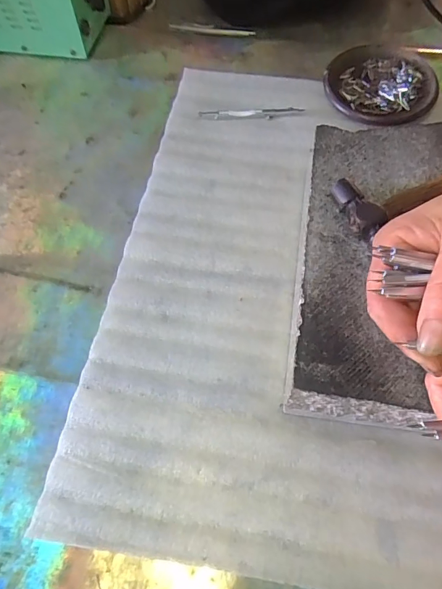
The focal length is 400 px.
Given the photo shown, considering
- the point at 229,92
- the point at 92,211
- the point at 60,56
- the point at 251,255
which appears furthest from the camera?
the point at 60,56

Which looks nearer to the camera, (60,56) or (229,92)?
(229,92)

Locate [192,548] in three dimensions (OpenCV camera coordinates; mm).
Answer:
(-18, 172, 265)

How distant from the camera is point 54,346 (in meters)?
0.337

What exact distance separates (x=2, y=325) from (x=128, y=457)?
0.530ft

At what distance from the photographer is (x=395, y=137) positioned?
32.7 cm

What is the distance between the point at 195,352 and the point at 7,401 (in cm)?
15.2

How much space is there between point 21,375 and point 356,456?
269mm

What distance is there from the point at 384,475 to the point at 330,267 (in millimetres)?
153

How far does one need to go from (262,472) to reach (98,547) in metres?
0.121

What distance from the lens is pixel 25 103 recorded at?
1.522 feet

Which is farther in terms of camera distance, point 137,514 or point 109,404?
point 109,404

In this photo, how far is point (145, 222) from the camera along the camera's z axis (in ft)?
1.232

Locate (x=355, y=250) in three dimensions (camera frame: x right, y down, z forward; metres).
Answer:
(0.099, -0.032, 0.286)

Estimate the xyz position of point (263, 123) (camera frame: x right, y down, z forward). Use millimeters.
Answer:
(47, -179, 421)

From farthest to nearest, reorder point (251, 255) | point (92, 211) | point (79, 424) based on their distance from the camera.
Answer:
point (92, 211) → point (251, 255) → point (79, 424)

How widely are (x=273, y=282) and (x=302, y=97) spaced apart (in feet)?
0.718

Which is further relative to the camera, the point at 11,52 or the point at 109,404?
the point at 11,52

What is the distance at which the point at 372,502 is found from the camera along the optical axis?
0.266 metres

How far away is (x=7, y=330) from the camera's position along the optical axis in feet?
1.143

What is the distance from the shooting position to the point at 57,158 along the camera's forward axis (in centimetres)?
42.7

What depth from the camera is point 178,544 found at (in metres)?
0.267

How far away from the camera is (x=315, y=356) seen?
0.256 metres
